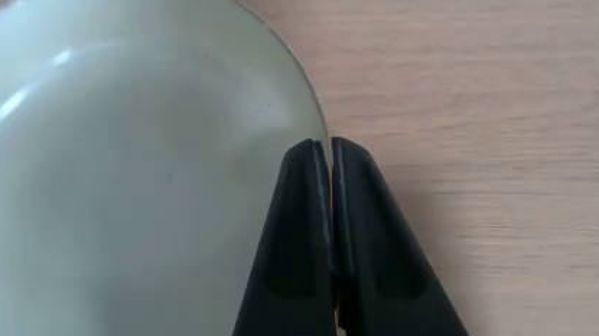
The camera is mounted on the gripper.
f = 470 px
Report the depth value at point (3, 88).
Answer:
17.0 cm
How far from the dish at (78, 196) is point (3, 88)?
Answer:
4.9 cm
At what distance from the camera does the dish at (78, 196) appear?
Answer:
16.5 cm
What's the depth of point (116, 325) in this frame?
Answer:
15.5 cm
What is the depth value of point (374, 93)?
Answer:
16.6 cm
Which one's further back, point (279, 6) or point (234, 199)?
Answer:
point (279, 6)
